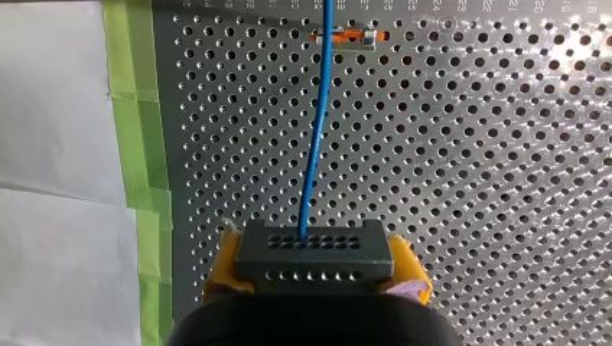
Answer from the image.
Q: The orange clip at (344, 35) — depth? Tell me briefly.
A: 14.9 inches or so.
Q: Is the point at (388, 19) farther from the camera than the point at (172, 319)?
A: no
Q: What's the straight distance from the orange clip at (344, 35) over to the point at (566, 198)? Tell me briefly.
A: Best guess: 9.8 inches.
Q: Quick one: depth of the point at (559, 250)? Answer in a sentence.
A: It's 16.3 inches away.
Q: Okay, the point at (566, 198) versus the point at (65, 131): which one's closer to the camera? Answer in a sentence.
A: The point at (566, 198) is closer.
Q: Give the depth of the point at (474, 303) relative to the camera. Answer in a sentence.
A: That's 17.6 inches.
Q: Distance from camera to the point at (401, 203): does it exceed 9 inches?
A: yes
Q: From the point at (65, 131), how far is the point at (172, 319)? Answer in a sentence.
A: It's about 9.5 inches.
